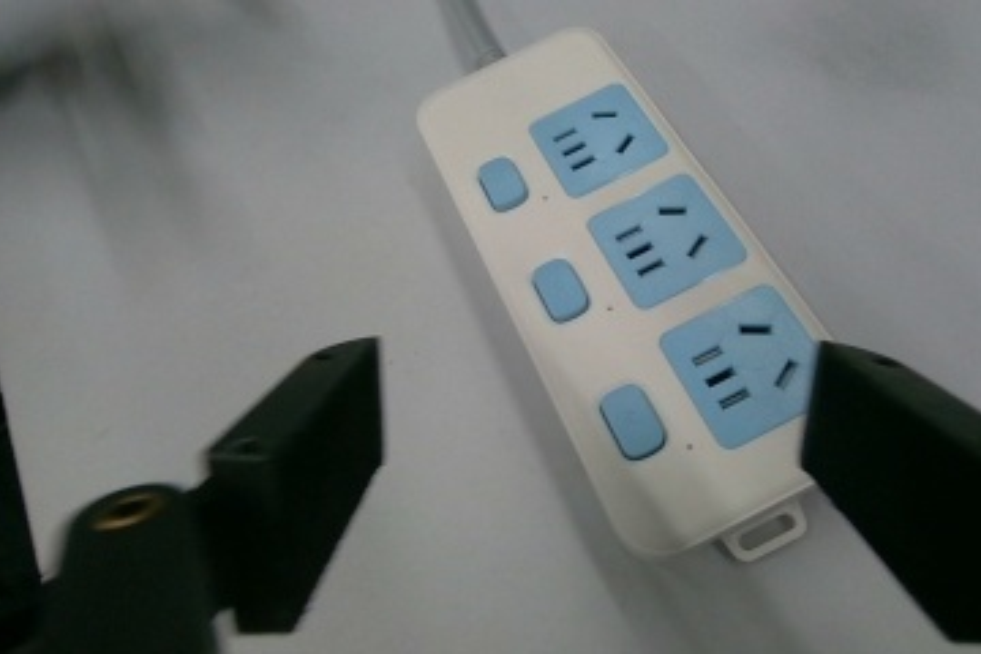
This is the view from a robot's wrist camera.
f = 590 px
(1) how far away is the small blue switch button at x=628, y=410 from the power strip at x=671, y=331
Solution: Straight line: 0.024 m.
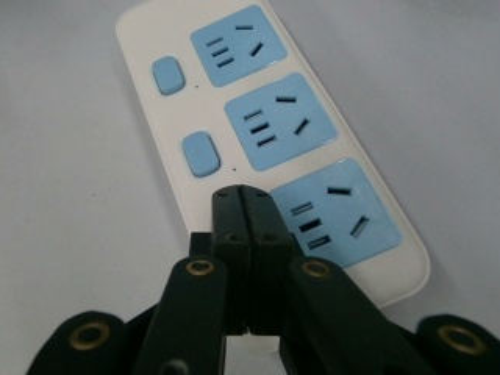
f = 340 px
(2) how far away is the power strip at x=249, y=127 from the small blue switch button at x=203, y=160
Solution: Straight line: 0.022 m.
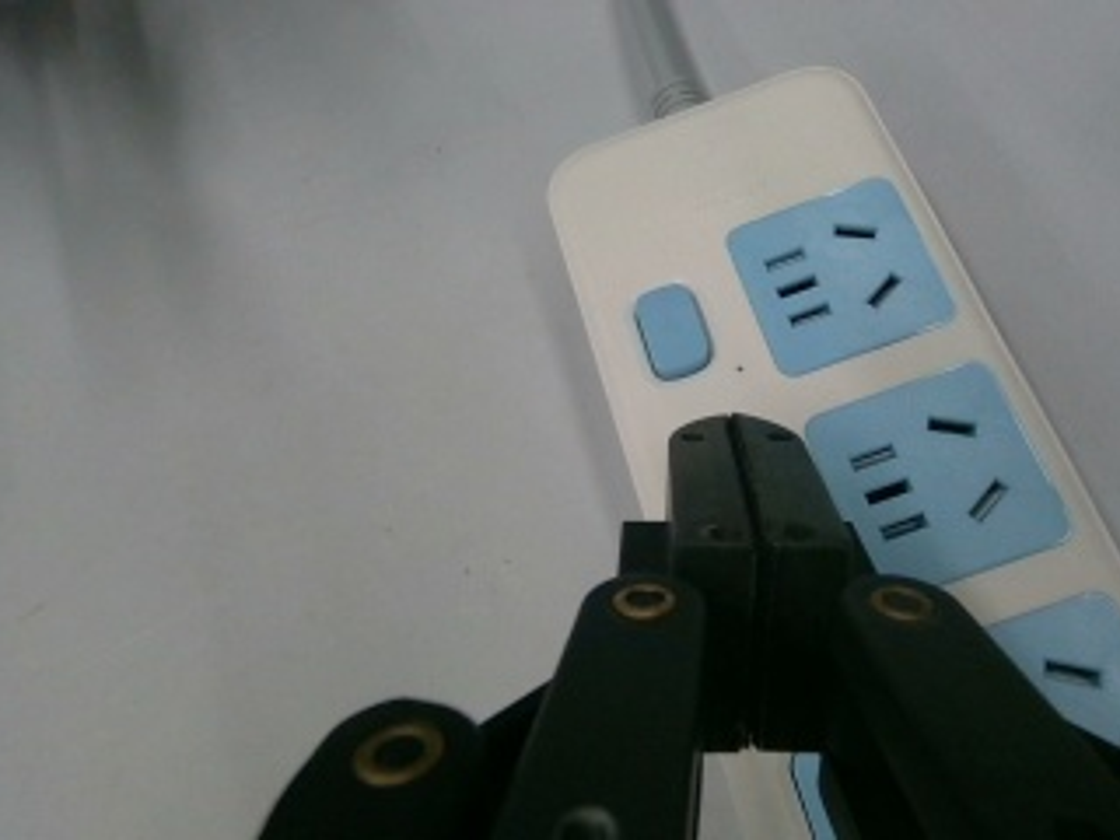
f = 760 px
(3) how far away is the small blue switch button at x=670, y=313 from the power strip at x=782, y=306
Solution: Straight line: 0.021 m.
